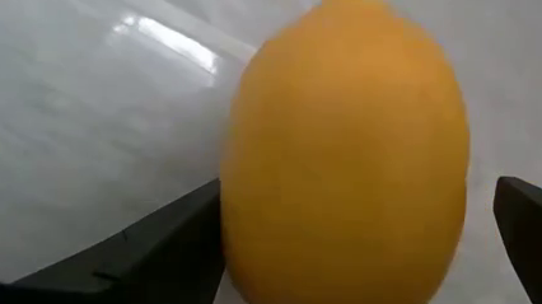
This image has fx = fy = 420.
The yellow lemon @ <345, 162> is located 3.4 cm from the end effector's fingertips.
